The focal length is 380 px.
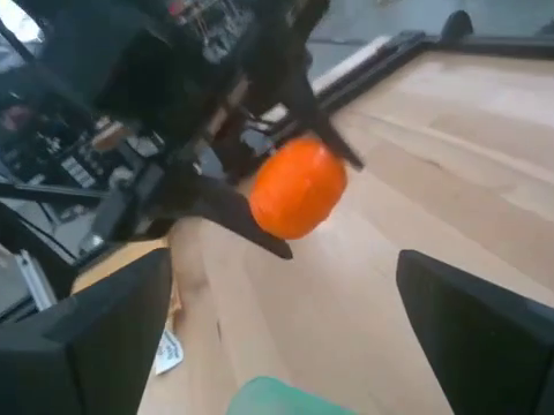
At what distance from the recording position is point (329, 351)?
30.6cm

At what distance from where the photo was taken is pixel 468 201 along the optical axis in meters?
0.352

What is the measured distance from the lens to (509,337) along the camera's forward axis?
6.9cm

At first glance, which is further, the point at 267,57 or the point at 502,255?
the point at 502,255

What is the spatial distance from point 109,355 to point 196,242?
1.556 ft

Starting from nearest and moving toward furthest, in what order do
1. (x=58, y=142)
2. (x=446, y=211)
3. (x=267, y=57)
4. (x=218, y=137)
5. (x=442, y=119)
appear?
(x=267, y=57)
(x=218, y=137)
(x=446, y=211)
(x=442, y=119)
(x=58, y=142)

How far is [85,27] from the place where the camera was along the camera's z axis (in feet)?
0.543

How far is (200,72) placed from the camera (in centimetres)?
20.2

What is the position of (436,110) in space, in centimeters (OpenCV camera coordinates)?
(20.4, -12.5, 48.6)

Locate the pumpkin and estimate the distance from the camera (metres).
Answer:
[299, 188], 0.182 metres

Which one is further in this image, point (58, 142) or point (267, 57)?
point (58, 142)

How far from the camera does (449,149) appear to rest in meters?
0.418

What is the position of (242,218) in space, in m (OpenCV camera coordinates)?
(-0.019, 0.006, 0.209)

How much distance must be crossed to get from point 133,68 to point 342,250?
274 mm

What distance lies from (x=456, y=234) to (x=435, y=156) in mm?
123

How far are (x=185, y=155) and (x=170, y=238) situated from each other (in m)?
0.396

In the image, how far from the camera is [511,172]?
13.86 inches

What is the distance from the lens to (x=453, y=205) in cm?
35.6
